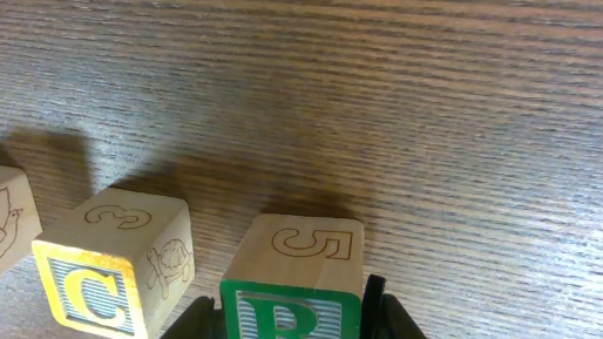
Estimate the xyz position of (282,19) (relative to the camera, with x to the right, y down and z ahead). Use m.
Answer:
(-0.004, -0.034, 0.086)

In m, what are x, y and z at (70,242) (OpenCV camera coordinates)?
(-0.057, 0.018, 0.089)

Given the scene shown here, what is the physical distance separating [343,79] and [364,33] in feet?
0.035

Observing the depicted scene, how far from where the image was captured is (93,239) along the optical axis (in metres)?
0.090

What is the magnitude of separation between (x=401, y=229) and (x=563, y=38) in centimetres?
5.4

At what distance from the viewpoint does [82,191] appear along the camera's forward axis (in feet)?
0.389

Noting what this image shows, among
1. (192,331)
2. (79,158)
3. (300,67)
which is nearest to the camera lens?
(192,331)

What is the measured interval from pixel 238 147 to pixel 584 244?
3.46 inches

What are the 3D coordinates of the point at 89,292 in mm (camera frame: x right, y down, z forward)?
(-55, 32, 93)

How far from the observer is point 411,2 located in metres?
0.081

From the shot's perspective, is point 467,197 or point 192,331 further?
point 467,197

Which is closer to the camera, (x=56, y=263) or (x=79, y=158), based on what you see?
(x=56, y=263)

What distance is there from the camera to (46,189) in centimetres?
12.1

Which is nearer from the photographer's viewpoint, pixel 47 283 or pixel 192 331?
pixel 192 331

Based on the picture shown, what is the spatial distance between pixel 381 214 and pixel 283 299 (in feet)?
0.120

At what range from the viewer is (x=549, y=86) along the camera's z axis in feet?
0.270

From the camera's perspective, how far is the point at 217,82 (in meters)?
0.095

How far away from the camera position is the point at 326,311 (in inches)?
3.13

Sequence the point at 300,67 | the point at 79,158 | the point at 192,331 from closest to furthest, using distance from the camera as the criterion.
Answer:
the point at 192,331 < the point at 300,67 < the point at 79,158

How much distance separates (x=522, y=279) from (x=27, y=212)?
0.152 m

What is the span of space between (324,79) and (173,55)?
3.9 cm

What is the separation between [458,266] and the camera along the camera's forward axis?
0.104m

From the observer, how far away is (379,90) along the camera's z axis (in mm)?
89
